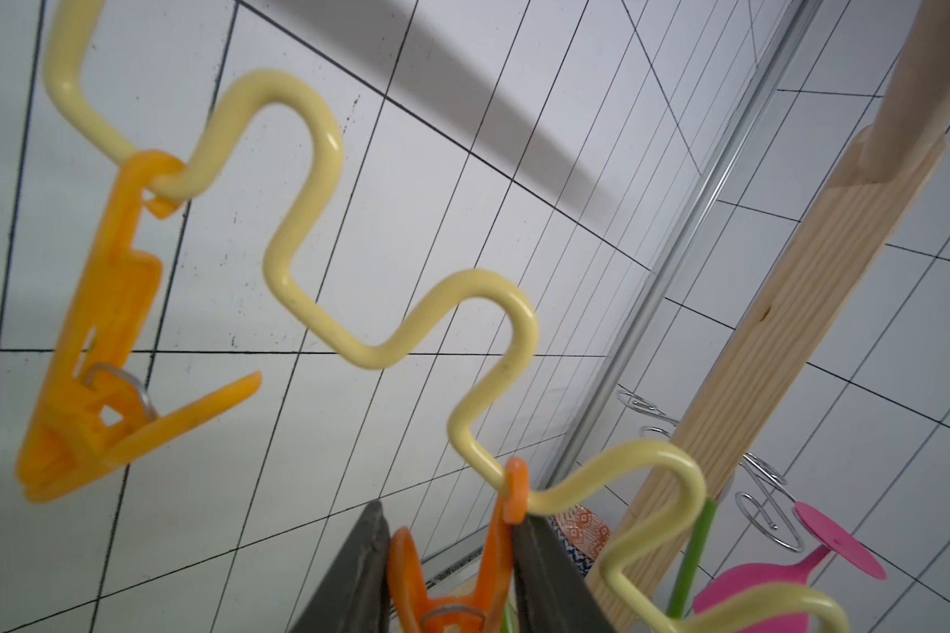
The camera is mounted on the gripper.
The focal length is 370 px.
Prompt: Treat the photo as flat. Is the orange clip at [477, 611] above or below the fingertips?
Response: below

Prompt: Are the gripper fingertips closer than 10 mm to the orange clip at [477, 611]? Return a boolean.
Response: false

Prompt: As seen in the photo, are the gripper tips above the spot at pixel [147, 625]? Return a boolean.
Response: true

